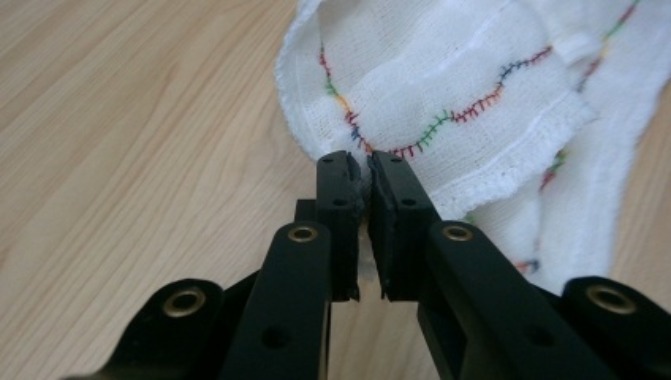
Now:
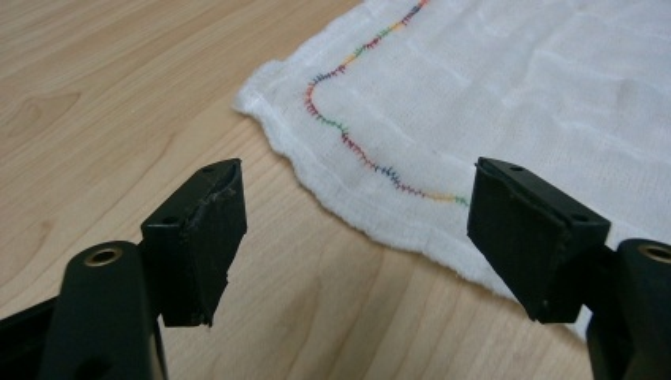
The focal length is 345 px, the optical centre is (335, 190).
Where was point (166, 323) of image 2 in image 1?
on the gripper
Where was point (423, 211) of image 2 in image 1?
hidden
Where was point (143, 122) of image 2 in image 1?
out of view
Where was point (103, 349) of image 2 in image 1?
on the gripper
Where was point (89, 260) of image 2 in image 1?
on the gripper
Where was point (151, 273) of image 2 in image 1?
on the gripper
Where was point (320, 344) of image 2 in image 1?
out of view
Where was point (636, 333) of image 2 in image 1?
on the gripper
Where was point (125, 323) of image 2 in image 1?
on the gripper
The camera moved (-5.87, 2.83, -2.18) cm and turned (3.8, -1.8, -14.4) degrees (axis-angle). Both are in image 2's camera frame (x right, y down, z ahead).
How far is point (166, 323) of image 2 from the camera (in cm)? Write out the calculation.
In image 1: it moves with the camera, so can't triangulate
Depth by eye ≈ 7.7 cm
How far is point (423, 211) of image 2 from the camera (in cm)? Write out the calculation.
In image 1: hidden, so can't triangulate
Depth by eye ≈ 15.0 cm
